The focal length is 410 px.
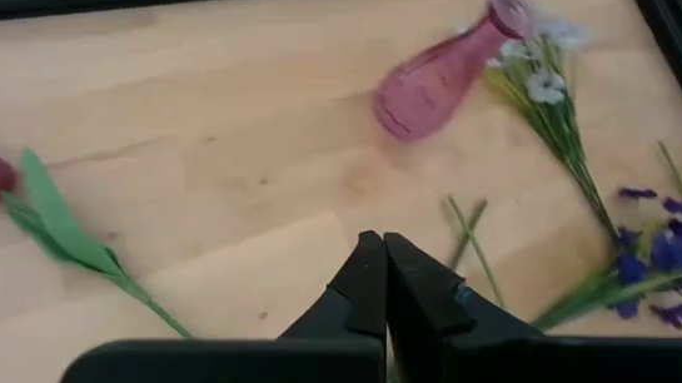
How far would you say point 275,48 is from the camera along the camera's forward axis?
0.35 metres

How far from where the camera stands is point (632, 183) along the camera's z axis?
46.3 cm

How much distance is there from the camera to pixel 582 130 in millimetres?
457

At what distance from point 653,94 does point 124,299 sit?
63.6cm

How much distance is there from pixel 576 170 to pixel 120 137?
1.430 ft

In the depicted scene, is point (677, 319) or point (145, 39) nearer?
point (145, 39)

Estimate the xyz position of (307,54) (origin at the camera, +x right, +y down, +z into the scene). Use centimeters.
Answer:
(-3.0, -12.3, 36.1)

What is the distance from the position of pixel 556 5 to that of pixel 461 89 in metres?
0.30

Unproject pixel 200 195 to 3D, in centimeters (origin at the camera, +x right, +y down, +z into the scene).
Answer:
(-10.5, 0.3, 30.2)

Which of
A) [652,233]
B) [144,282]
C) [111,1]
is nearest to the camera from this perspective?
[144,282]

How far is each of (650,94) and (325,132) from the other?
45.0 cm

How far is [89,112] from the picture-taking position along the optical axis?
0.29 m

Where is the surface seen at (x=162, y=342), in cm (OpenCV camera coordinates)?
(-1.6, 1.3, 3.5)

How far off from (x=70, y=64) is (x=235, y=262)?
18.9 centimetres

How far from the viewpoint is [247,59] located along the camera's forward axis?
1.119ft

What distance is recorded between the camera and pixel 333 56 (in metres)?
0.37

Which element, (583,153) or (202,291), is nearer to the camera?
(202,291)

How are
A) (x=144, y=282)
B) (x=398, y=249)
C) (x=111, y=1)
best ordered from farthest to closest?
(x=111, y=1)
(x=144, y=282)
(x=398, y=249)

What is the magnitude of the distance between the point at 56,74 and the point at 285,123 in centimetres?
16.9

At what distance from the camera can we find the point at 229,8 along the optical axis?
0.35 meters

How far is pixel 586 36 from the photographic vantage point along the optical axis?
500 mm

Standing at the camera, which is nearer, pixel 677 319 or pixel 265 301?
pixel 265 301

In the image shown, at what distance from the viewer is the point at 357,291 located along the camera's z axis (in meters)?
0.07
